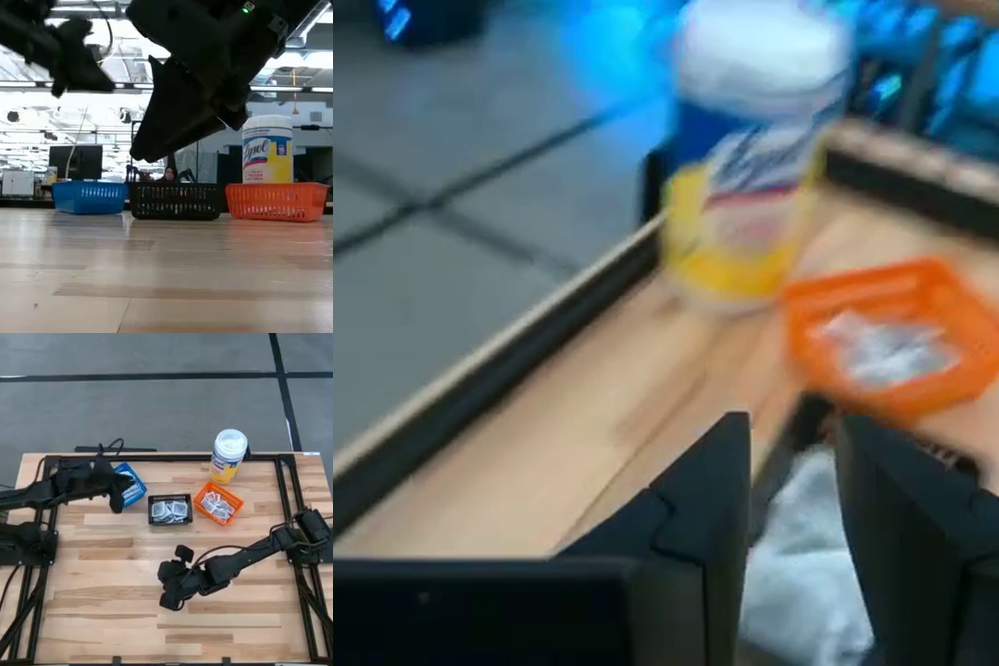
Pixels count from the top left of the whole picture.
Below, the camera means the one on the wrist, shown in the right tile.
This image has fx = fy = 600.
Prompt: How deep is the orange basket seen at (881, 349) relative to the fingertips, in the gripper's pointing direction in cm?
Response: 33 cm

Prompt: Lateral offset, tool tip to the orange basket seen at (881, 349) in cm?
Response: Right by 10 cm

